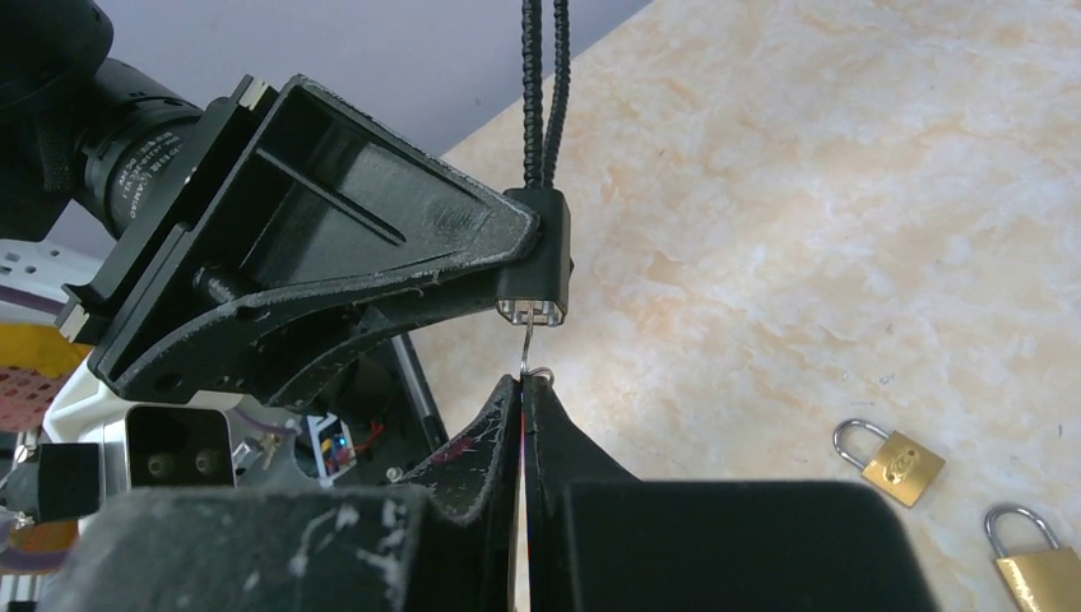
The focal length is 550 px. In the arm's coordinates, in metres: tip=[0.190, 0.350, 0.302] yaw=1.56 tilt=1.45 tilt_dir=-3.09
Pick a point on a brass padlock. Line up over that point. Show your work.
Brass padlock: pixel (1042, 574)
Going straight down, the gripper lands at: (692, 549)
Error right in the image ≈ 0.183 m
Error up in the image ≈ -0.025 m
Image right, in the arm's axes = (cos(yaw), sin(yaw)) = (cos(1.56), sin(1.56)) = (0.011, 1.000)
Image up, in the arm's axes = (-sin(yaw), cos(yaw)) = (-1.000, 0.011)
Move = error right × image right + error up × image up = 0.183 × (0.011, 1.000) + (-0.025) × (-1.000, 0.011) = (0.027, 0.183) m
Target = tip + move = (0.190, 0.350) + (0.027, 0.183) = (0.217, 0.533) m
Length of the move = √(0.027² + 0.183²) = 0.185 m
Already lined up (within 0.02 m)? 0.185 ≥ 0.02, so no
